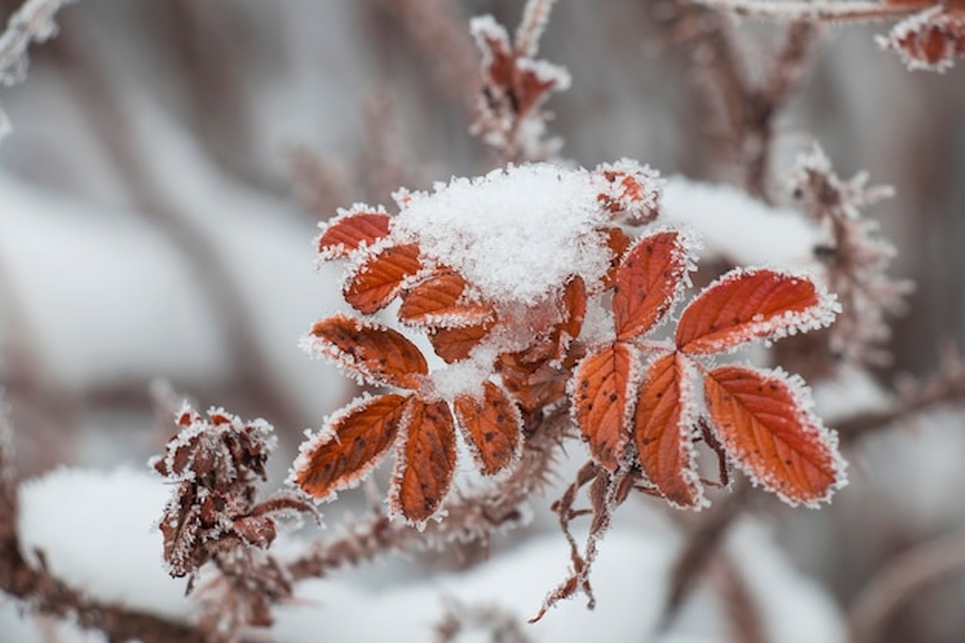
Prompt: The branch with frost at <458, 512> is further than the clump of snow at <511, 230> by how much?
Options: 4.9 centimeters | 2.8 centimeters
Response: 4.9 centimeters

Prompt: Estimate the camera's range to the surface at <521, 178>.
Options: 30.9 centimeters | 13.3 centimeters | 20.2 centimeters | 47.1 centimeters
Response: 30.9 centimeters

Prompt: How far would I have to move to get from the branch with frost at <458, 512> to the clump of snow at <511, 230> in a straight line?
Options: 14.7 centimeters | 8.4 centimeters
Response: 8.4 centimeters

